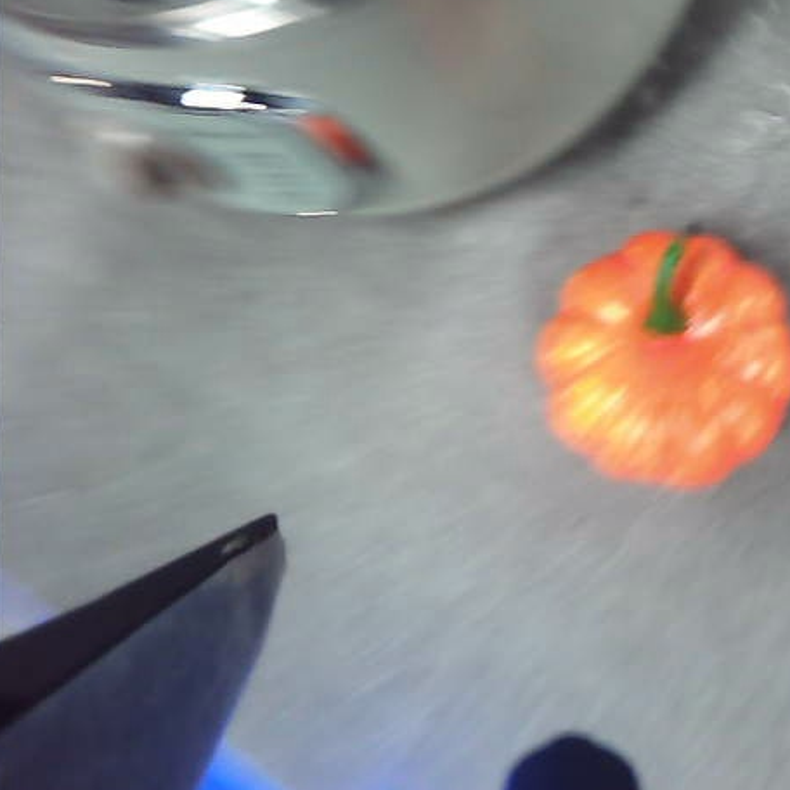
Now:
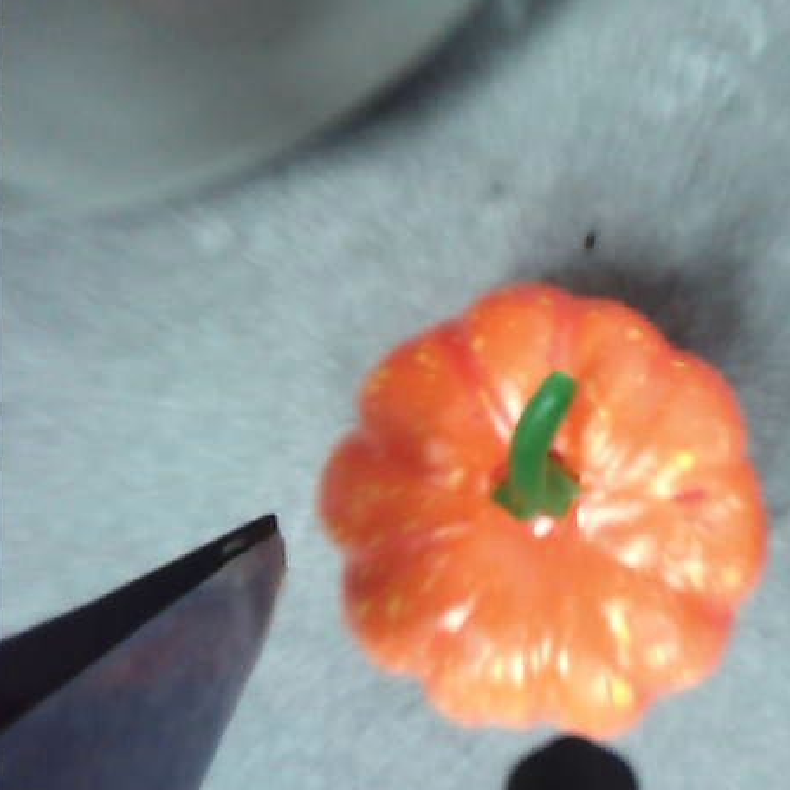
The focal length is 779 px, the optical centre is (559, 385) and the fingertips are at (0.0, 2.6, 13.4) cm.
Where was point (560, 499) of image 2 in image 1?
[675, 324]
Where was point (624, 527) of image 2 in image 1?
[711, 341]
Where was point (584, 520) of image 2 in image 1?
[689, 340]
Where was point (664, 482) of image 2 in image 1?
[734, 317]
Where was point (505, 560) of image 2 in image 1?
[644, 363]
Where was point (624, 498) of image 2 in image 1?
[711, 326]
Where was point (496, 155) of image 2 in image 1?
[637, 181]
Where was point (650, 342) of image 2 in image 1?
[727, 250]
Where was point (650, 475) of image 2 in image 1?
[726, 313]
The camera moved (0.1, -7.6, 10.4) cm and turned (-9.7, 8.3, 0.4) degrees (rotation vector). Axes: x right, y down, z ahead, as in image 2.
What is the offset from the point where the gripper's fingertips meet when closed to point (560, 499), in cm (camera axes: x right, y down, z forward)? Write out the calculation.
Same point in image 1: (675, 324)
Lens distortion: small
Corrected for the turn = (675, 324) rotated by (9.7, -8.3, -0.4) degrees = (562, 189)
Shift in y = 189 - 499 = -310 px
Pixels from centre = 189 - 385 = -196 px
Depth = (focal length * move down - pixels from centre * move ahead) / shift = (779 * (-7.6) - (-196) * 10.4) / (-310) = (-5920.4 - (-2038.4)) / (-310) = -3882 / (-310) = 12.5 cm
Right of the camera = (x - centre x) * depth / focal length = (560 - 559) * 12.5 / 779 = 0.0 cm
Down from the camera = (y - centre y) * depth / focal length = (499 - 385) * 12.5 / 779 = 1.8 cm
From the fingertips = (right, down, depth) - fingertips = (0.0, 1.8, 12.5) - (0.0, 2.6, 13.4) = (0.0, -0.8, -0.9) cm
Between the fingers? maybe
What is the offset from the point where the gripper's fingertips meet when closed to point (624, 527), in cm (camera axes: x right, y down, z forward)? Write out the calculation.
Same point in image 1: (711, 341)
Lens distortion: small
Corrected for the turn = (711, 341) rotated by (9.7, -8.3, -0.4) degrees = (598, 207)
Shift in y = 207 - 527 = -320 px
Pixels from centre = 207 - 385 = -178 px
Depth = (focal length * move down - pixels from centre * move ahead) / shift = (779 * (-7.6) - (-178) * 10.4) / (-320) = (-5920.4 - (-1851.2)) / (-320) = -4069.2 / (-320) = 12.7 cm
Right of the camera = (x - centre x) * depth / focal length = (624 - 559) * 12.7 / 779 = 1.1 cm
Down from the camera = (y - centre y) * depth / focal length = (527 - 385) * 12.7 / 779 = 2.3 cm
From the fingertips = (right, down, depth) - fingertips = (1.1, 2.3, 12.7) - (0.0, 2.6, 13.4) = (1.1, -0.3, -0.7) cm
Between the fingers? yes
